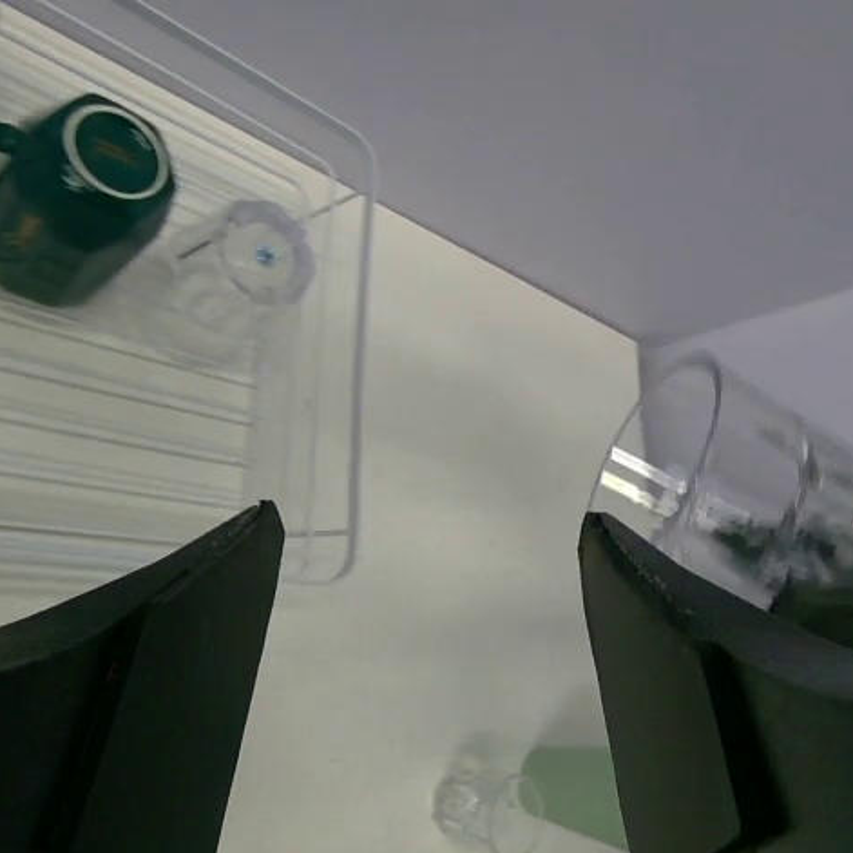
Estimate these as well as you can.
Input: Scanning the image from left to right, would you reach the dark green mug after or before the gripper?
Output: Before
Input: Which side of centre, left or right, is the only one the dark green mug is present in?
Output: Left
